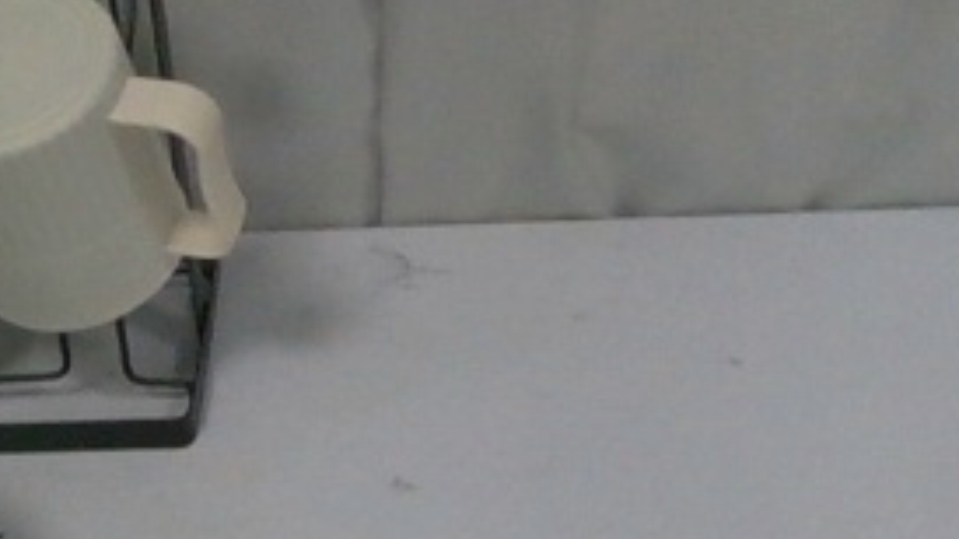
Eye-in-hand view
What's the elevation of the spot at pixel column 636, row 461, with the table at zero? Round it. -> Its height is 0 inches.
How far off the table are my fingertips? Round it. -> The tips are 10 inches up.
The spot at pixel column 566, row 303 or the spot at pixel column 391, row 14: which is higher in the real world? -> The spot at pixel column 391, row 14 is higher.
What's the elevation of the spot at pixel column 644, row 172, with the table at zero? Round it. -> It's 1 inch up.
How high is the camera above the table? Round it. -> It's 13 inches up.
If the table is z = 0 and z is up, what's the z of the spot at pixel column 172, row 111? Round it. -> Its height is 6 inches.
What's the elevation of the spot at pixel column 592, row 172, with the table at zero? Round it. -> It's 1 inch up.
